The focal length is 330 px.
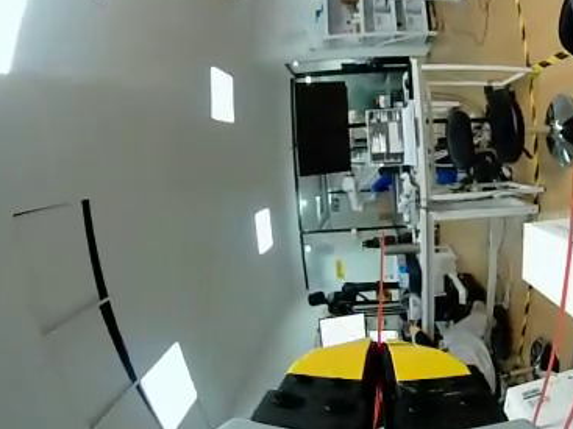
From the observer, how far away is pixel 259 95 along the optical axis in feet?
15.64

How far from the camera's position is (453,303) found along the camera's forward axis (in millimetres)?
2777

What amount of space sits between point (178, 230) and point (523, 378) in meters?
2.96

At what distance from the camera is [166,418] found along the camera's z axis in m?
2.10

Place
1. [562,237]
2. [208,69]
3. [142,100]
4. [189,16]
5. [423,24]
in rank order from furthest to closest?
[423,24] > [208,69] > [189,16] > [142,100] > [562,237]

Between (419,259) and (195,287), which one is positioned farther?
(195,287)

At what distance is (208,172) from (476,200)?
8.391 ft

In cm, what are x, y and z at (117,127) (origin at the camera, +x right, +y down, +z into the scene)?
(-120.5, -55.9, 201.3)

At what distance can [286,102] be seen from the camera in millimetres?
5793

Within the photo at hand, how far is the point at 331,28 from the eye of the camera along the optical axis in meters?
3.99

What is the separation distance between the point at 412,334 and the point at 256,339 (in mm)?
2776

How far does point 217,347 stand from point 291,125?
4.19 m

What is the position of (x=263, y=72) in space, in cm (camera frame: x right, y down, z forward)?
(-46.1, -218.0, 483.0)

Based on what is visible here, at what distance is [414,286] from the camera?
1789mm

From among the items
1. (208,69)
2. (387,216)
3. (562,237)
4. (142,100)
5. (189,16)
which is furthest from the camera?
(387,216)

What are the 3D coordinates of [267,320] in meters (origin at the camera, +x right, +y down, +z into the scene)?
(-0.331, 1.539, 4.681)

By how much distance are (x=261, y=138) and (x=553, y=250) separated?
15.975ft

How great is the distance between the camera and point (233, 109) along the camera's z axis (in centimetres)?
390.2

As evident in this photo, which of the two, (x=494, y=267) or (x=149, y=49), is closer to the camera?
(x=494, y=267)

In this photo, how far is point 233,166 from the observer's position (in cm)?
395.3

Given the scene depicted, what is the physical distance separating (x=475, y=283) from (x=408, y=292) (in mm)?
1421

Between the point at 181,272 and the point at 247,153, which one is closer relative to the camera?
the point at 181,272

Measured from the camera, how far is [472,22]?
2189mm
